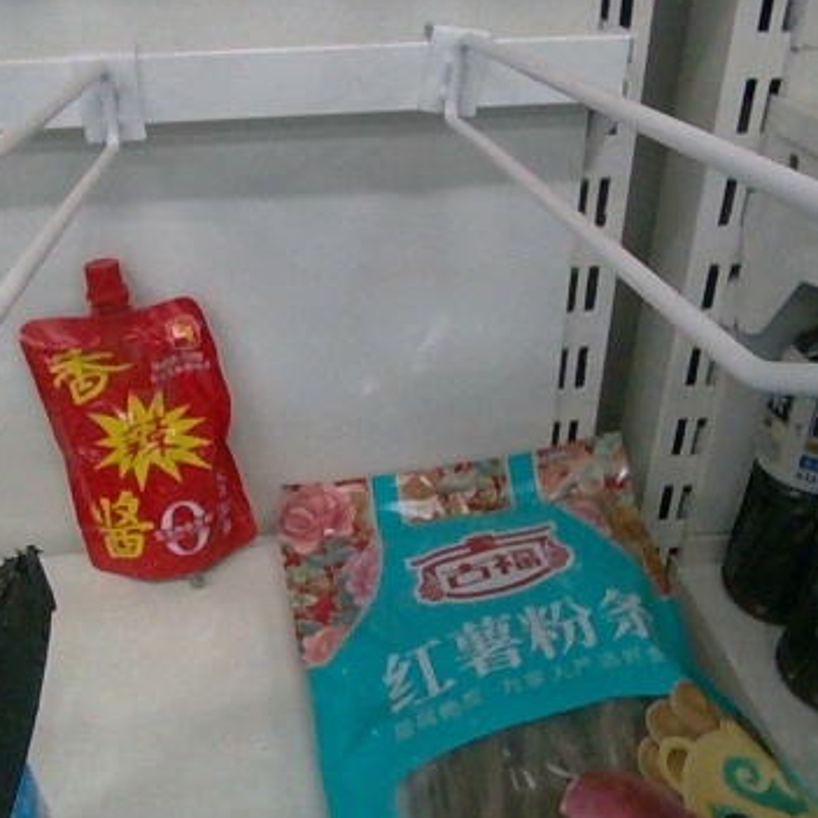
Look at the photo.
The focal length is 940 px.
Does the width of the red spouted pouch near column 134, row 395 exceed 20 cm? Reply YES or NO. NO
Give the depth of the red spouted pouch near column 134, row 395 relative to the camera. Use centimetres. 47.9 cm
